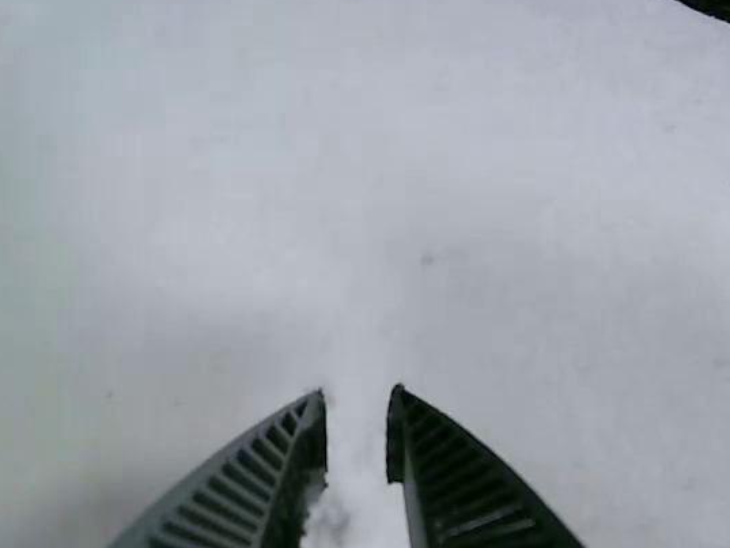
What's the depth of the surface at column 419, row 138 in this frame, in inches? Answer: 8.8 in
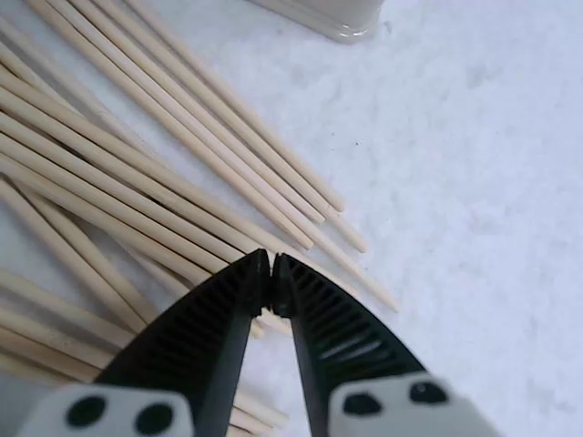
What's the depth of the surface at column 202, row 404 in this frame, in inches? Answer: 3.0 in
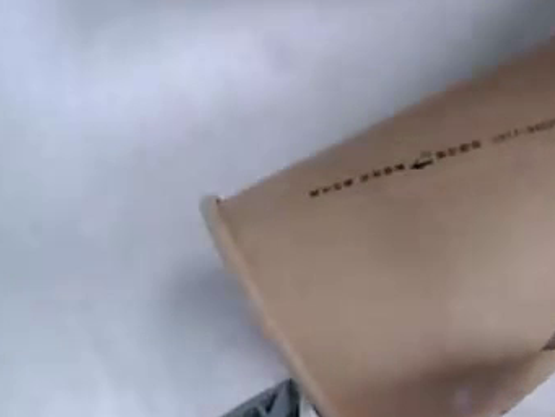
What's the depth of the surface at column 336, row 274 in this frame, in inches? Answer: 5.1 in
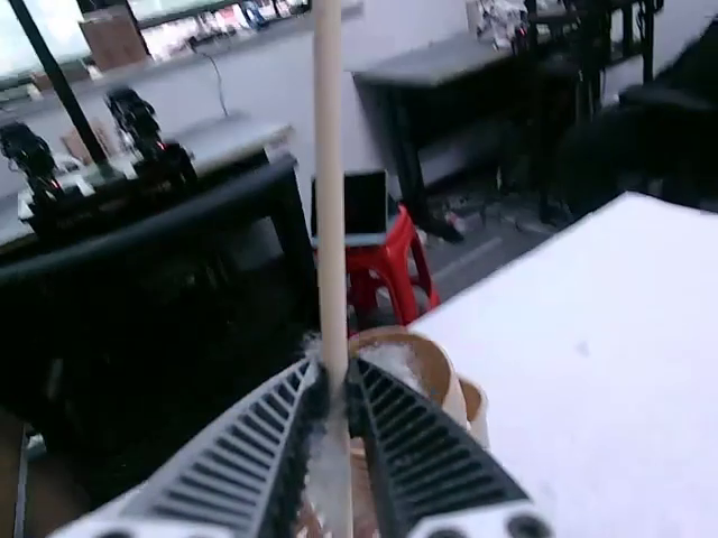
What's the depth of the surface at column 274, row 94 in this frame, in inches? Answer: 81.5 in
